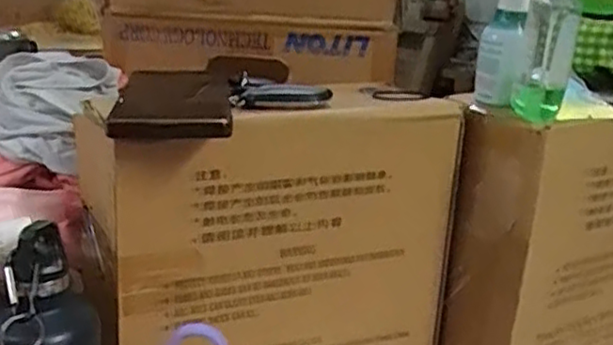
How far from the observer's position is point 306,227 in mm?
521

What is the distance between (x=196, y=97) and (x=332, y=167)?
27.8 cm

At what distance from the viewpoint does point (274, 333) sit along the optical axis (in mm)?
535

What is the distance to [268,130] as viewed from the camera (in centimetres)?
48.3

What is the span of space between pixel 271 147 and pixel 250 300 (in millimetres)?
121

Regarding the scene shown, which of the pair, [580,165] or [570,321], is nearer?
[580,165]

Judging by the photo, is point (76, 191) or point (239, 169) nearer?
point (239, 169)

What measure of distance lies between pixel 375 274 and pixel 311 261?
60 millimetres

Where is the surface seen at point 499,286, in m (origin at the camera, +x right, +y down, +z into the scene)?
(0.155, 0.092, 0.570)

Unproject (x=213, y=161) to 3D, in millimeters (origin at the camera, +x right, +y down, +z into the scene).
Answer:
(-63, -8, 463)

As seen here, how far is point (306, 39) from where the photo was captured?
73.8cm

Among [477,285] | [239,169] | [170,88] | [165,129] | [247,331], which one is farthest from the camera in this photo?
[170,88]

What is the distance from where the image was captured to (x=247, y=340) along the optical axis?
52.6cm

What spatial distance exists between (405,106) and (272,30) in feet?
0.813

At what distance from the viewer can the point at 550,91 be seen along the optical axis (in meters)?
0.540

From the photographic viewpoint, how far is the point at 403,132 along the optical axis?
0.534 meters

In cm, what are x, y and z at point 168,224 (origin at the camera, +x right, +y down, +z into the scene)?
(-9.4, 3.5, 46.6)

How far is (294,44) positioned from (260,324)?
0.330 meters

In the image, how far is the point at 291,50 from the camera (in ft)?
2.432

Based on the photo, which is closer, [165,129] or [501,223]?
[165,129]

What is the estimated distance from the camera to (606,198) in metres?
0.580

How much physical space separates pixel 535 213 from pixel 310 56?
32.4cm

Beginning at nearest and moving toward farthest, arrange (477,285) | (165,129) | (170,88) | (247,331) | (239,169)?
(165,129) → (239,169) → (247,331) → (477,285) → (170,88)
